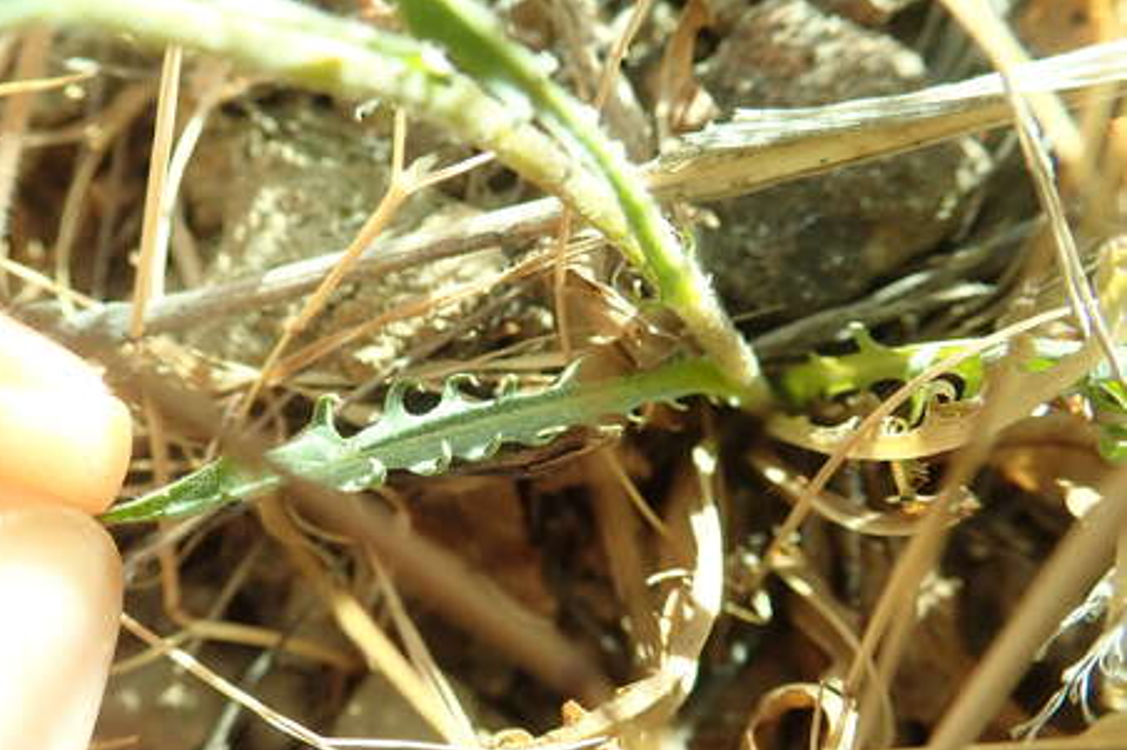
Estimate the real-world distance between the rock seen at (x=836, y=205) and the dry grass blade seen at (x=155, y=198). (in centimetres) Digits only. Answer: 4.4
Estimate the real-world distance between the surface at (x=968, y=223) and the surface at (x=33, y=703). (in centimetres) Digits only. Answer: 6.7
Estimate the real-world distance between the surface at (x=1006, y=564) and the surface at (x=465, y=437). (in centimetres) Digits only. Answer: 3.7
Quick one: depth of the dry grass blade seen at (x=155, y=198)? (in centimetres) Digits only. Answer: 11.8
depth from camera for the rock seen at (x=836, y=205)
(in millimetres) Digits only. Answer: 123
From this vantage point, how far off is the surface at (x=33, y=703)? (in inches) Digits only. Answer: 4.1
